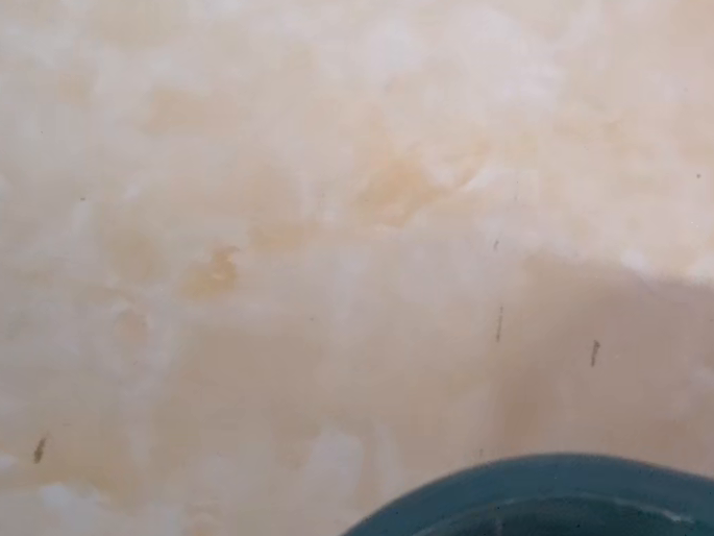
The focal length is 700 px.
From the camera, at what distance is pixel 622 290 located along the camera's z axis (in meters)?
0.172

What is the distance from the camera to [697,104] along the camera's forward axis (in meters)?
0.189

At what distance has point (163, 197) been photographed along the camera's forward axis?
210 mm

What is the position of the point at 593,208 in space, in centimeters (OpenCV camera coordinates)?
(6.3, -1.6, 18.3)

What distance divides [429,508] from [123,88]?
0.164 m

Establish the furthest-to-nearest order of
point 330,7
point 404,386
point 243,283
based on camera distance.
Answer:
1. point 330,7
2. point 243,283
3. point 404,386

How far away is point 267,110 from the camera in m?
0.215

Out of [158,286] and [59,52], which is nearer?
[158,286]

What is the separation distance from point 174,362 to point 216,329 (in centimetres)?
1.2

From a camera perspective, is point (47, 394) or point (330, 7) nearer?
point (47, 394)

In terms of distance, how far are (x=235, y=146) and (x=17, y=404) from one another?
0.256 feet

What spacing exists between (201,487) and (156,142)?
0.293 ft

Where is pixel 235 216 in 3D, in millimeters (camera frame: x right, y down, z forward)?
(-28, -11, 203)

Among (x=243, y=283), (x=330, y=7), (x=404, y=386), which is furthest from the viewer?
(x=330, y=7)

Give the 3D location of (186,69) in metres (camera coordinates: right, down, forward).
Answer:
(-0.042, -0.050, 0.226)

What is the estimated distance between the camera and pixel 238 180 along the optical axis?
208 millimetres

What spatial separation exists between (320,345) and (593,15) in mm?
121

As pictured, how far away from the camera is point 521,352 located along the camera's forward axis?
6.73 inches

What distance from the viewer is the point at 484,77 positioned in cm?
20.6

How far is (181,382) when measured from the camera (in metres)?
0.187

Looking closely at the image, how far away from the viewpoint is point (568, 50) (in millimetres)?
205

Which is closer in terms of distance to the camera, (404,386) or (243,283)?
(404,386)

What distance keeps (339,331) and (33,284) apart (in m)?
0.075
